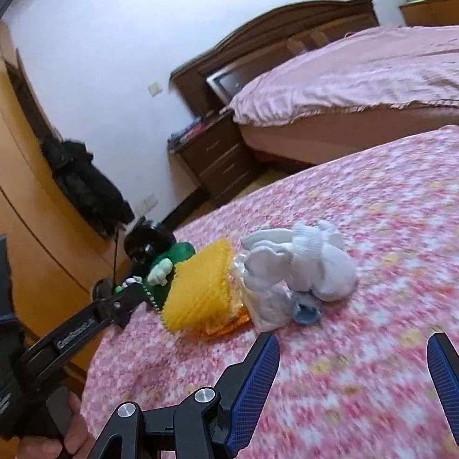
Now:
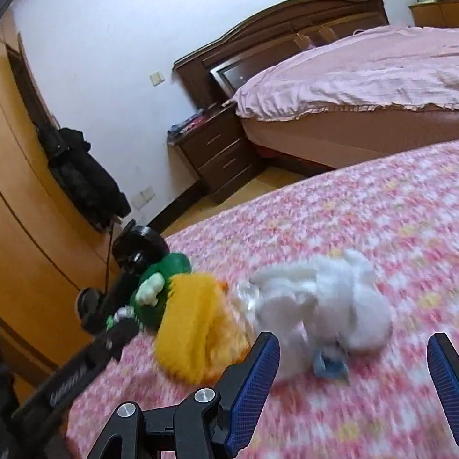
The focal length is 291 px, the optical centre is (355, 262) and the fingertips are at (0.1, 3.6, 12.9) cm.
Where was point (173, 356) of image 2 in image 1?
[180, 325]
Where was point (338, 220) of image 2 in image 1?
[319, 205]
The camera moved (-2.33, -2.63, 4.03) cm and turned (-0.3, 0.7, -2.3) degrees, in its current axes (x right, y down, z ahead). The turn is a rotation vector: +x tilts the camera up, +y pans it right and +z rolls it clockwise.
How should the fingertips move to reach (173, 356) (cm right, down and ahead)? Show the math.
Same point in image 1: (180, 325)
Lens distortion: too large to triangulate
Depth by eye ≈ 16.9 cm
Right of the camera ≈ -13.0 cm
Down from the camera ≈ 6.7 cm
Offset = (right, down, depth) − fingertips = (-13.0, 6.7, 16.9) − (0.1, 3.6, 12.9) = (-13.1, 3.1, 4.0) cm
Between the fingers? no
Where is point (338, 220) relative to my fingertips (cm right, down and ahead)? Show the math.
Same point in image 1: (319, 205)
Lens distortion: small
With the camera's turn undone = (319, 205) rotated by (0.3, -0.7, 2.3) degrees = (318, 202)
Disparity in x = 318 − 338 = -20 px
Pixels from centre = 318 − 355 = -37 px
Depth = (focal length × move right − pixels from centre × move ahead) / disparity = (291 × (-2.33) − (-37) × 4.03) / (-20) = (-678.03 − (-149.11)) / (-20) = -528.92 / (-20) = 26.4 cm
Right of the camera = (x − centre x) × depth / focal length = (338 − 355) × 26.4 / 291 = -1.5 cm
Down from the camera = (y − centre y) × depth / focal length = (220 − 262) × 26.4 / 291 = -3.8 cm
Offset = (right, down, depth) − fingertips = (-1.5, -3.8, 26.4) − (0.1, 3.6, 12.9) = (-1.6, -7.4, 13.5) cm
Between the fingers? no
